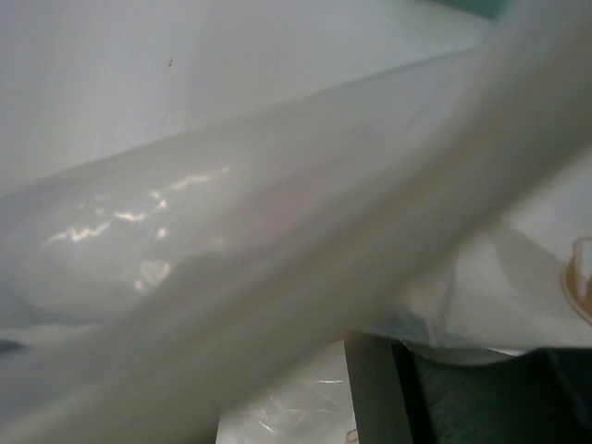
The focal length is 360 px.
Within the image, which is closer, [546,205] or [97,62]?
[546,205]

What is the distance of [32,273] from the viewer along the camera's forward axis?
0.25 metres

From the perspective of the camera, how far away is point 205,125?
0.23 metres

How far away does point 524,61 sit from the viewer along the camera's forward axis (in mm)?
197

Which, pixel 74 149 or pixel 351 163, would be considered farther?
pixel 74 149

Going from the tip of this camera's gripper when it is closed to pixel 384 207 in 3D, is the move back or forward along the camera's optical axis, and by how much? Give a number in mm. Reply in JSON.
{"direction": "forward", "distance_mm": 61}

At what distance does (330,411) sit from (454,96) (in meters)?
0.19

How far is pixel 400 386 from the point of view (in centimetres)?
6.6

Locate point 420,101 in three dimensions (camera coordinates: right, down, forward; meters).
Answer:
(0.072, -0.072, 0.210)

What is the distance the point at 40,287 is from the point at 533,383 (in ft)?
0.96

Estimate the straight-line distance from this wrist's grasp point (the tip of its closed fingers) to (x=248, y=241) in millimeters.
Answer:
84

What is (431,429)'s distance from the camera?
2.31 inches

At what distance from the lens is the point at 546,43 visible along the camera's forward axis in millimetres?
194

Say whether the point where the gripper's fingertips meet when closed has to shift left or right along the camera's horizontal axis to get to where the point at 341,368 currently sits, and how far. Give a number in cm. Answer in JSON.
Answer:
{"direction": "right", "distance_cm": 3.0}

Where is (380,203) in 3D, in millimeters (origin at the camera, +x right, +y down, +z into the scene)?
(49, -12, 210)

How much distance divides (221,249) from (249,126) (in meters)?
0.08

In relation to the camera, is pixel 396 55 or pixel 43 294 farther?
pixel 43 294

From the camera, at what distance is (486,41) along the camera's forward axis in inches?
7.96

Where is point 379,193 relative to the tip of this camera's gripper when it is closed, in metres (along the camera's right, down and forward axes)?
(0.052, -0.038, 0.061)

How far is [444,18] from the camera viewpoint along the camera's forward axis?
20.5cm

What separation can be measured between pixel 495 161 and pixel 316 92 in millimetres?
111

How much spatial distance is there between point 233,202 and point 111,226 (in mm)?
87

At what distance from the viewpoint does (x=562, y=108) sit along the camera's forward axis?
0.20m

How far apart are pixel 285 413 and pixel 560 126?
0.22 meters

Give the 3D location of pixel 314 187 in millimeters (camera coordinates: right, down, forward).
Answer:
(11, -23, 220)
